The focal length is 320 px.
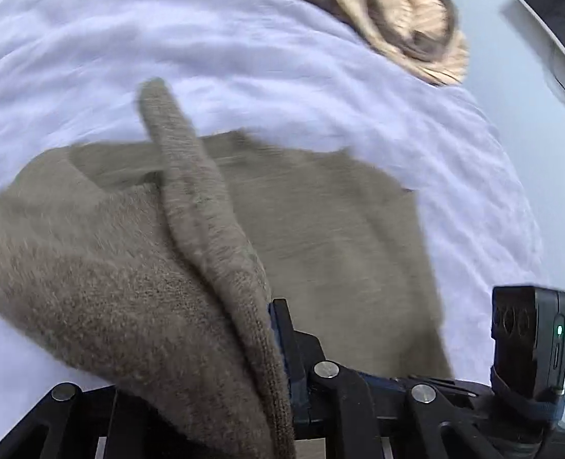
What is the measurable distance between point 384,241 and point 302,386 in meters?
0.248

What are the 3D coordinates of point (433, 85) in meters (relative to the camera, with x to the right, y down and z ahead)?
(0.269, -0.246, 0.470)

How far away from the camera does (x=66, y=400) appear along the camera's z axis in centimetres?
5.6

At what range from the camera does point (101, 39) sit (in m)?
0.229

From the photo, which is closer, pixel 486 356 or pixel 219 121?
pixel 219 121

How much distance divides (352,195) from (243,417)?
0.259 metres

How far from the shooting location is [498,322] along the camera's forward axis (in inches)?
4.78

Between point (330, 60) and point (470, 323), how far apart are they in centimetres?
36.7

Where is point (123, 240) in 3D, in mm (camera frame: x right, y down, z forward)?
(-54, 4, 100)

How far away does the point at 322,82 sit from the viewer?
1.115 ft

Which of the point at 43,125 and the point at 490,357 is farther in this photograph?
the point at 490,357

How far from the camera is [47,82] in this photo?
0.199 m

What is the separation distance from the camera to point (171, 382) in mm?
65

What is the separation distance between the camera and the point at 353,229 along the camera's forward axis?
28.9 centimetres

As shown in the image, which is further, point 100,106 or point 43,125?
point 100,106

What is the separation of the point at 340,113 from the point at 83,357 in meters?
0.325

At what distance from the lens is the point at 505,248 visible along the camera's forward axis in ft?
1.377
